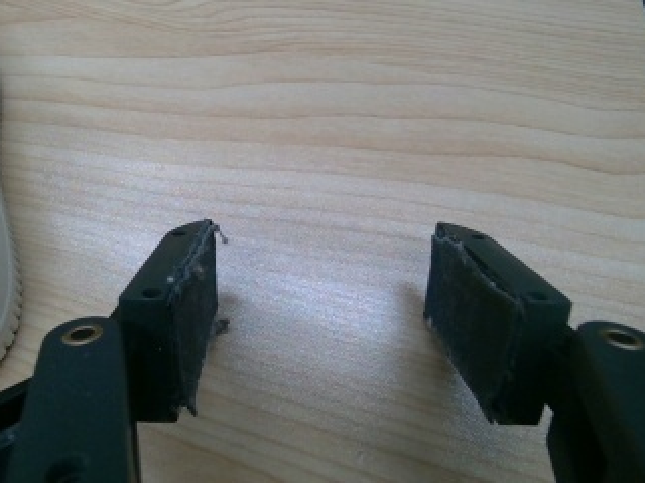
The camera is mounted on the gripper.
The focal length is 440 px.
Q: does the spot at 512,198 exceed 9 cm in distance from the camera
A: yes
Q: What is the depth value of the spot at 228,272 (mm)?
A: 113 mm
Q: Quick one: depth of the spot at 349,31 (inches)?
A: 6.4 in
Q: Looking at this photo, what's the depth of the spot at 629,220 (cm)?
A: 13.1 cm
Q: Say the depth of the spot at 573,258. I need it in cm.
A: 12.3 cm
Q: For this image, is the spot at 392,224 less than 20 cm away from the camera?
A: yes
